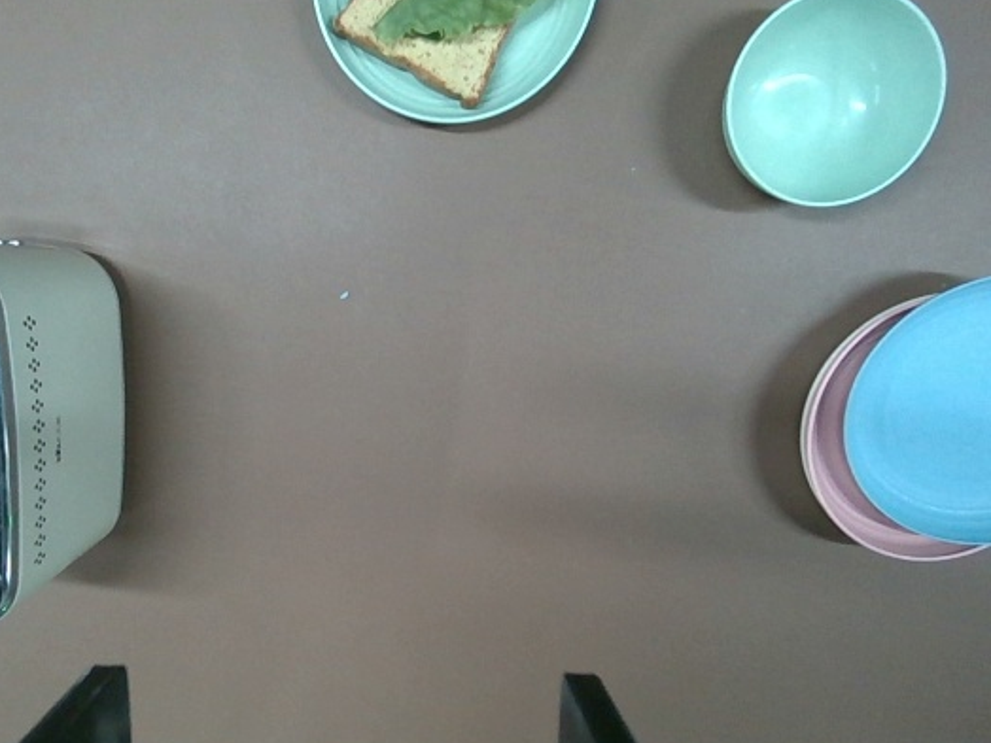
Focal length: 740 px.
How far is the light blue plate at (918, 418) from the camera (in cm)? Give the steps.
True span ≈ 15.7 cm
Opposite edges: (917, 309), (917, 530)
Apparent span = 530 - 309 = 221 px
Distance from the camera = focal length × true span / apparent span = 740 × 15.7 / 221 = 52.6 cm
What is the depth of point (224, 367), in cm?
59.8
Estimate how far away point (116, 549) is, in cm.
64.2
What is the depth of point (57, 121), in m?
0.567
